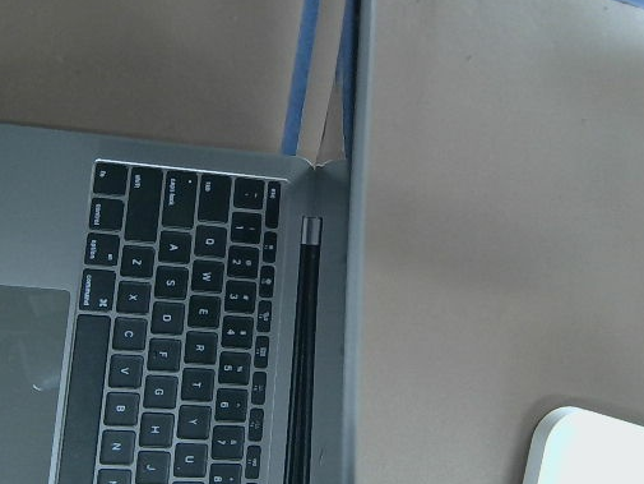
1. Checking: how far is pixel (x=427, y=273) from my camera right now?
14.6 inches
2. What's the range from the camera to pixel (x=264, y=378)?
13.1 inches
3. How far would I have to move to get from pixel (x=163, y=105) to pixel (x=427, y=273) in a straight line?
7.4 inches
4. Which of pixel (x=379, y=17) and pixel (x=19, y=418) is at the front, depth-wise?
pixel (x=19, y=418)
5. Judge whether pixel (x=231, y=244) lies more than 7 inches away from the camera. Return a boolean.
true
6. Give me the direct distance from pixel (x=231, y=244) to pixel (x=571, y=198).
9.1 inches
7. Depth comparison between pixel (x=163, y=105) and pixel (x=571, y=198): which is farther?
pixel (x=571, y=198)
